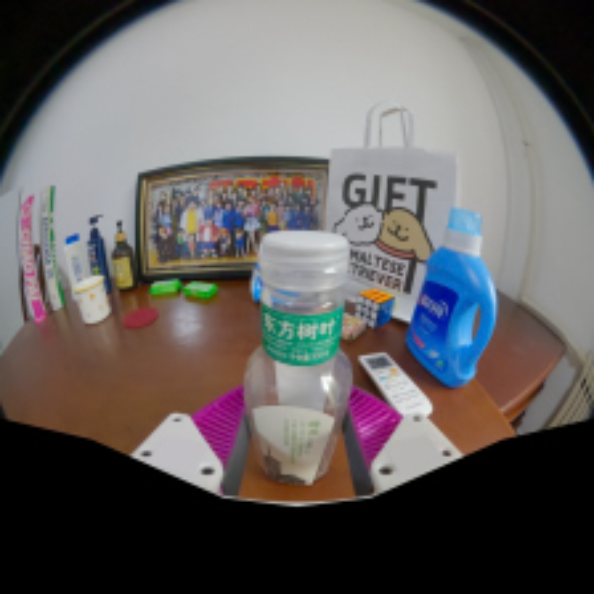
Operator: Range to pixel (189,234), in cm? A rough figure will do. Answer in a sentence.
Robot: Measured from the camera, pixel (189,234) is 59cm away.
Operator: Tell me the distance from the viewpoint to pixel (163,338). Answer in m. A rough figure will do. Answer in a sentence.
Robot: The distance between the lens and pixel (163,338) is 0.36m.
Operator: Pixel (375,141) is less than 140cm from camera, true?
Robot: Yep.
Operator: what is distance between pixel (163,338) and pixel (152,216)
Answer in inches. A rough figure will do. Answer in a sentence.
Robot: In the real scene, pixel (163,338) and pixel (152,216) are separated by 16in, point to point.
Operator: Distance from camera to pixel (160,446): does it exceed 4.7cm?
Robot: Yep.
